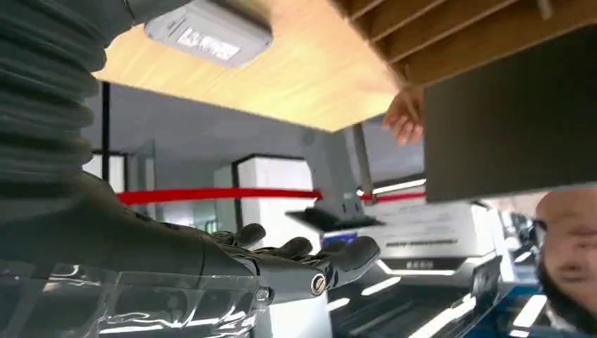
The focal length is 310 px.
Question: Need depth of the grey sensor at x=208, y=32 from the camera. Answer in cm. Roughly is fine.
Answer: Roughly 33 centimetres from the viewpoint.

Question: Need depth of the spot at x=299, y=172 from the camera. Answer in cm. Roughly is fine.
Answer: Roughly 440 centimetres from the viewpoint.

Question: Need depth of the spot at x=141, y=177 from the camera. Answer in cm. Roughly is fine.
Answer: Roughly 311 centimetres from the viewpoint.

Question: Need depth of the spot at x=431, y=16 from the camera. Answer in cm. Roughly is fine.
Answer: Roughly 22 centimetres from the viewpoint.

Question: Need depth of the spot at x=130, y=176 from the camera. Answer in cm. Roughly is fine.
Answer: Roughly 311 centimetres from the viewpoint.

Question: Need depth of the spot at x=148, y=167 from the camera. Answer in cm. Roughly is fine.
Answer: Roughly 309 centimetres from the viewpoint.

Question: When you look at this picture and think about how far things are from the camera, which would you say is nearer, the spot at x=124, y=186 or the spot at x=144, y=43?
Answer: The spot at x=144, y=43 is in front.

